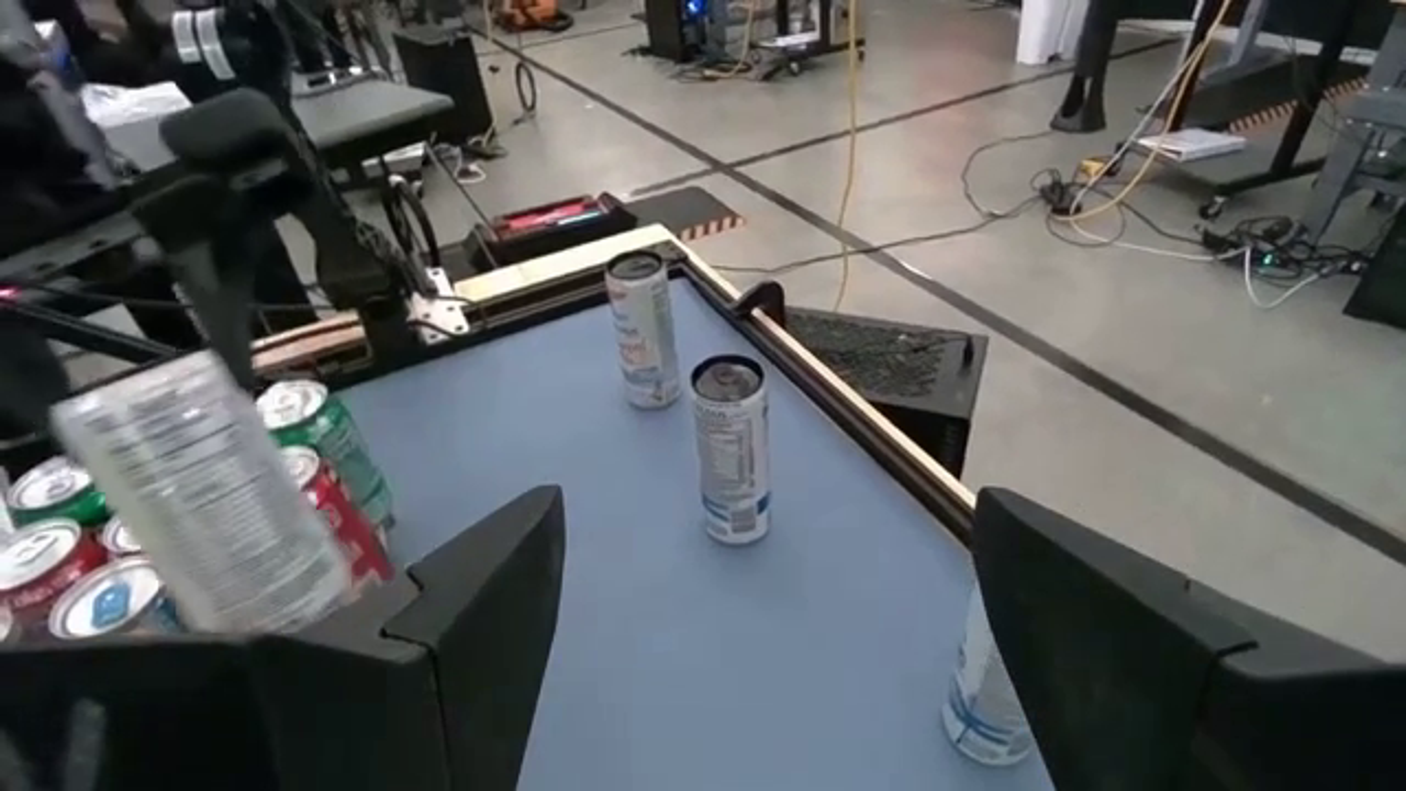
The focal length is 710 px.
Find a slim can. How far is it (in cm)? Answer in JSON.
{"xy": [163, 431], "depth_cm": 25.2}
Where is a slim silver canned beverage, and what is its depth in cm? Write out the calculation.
Location: (730, 381)
Endpoints: (699, 453), (767, 446)
Size in the image = √((767 - 699)² + (453 - 446)²) = 68 px
Physical size ≈ 5.1 cm
Distance from the camera = focal length × physical size / size in the image = 710 × 5.1 / 68 = 53.2 cm
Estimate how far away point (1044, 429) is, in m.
1.873
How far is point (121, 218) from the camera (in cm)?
28.0
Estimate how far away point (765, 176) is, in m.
3.396
